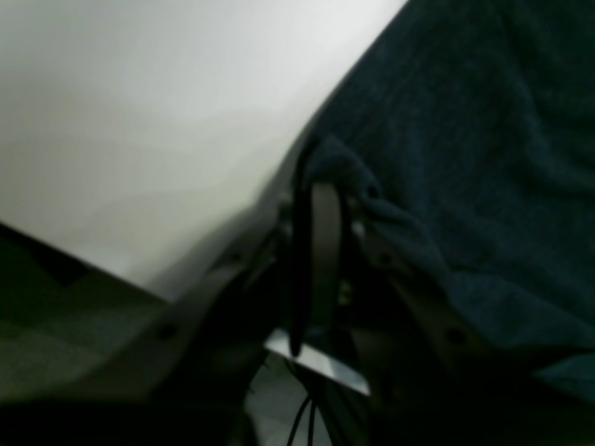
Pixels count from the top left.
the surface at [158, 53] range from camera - 10.6 cm.
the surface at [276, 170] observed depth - 12.3 cm.
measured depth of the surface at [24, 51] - 9.6 cm.
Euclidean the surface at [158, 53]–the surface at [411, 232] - 11.1 cm.
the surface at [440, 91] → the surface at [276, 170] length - 7.4 cm.
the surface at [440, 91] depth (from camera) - 13.4 cm.
